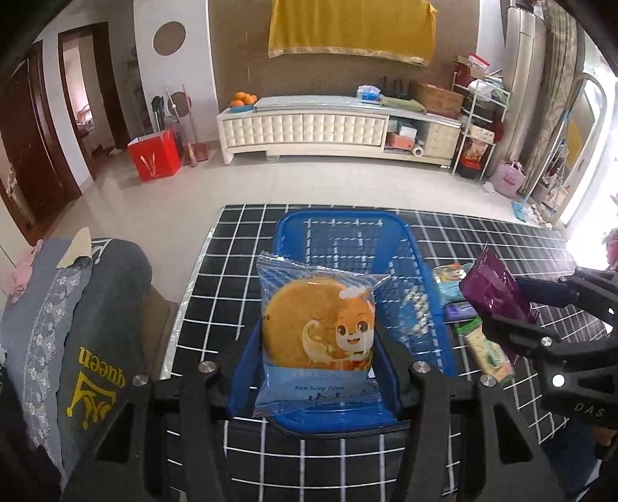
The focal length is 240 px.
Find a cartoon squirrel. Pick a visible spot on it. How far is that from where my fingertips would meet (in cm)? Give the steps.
Where the fingertips would meet: pixel (312, 320), depth ≈ 13.1 cm
Cartoon squirrel: pixel (318, 321), depth ≈ 9.5 cm
Forward = object depth - fingertip depth = 9.5 - 13.1 = -3.6 cm
Right of the fingertips ≈ 0.2 cm
Down from the fingertips ≈ -0.9 cm
Total distance = √(forward² + right² + down²) = √((-3.6)² + 0.2² + (-0.9)²) = 3.7 cm
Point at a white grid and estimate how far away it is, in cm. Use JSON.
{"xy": [376, 455], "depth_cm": 20.8}
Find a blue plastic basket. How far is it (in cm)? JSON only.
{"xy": [355, 241], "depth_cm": 32.9}
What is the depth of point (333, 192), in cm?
128.3
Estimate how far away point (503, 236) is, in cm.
46.7
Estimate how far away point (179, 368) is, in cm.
27.2
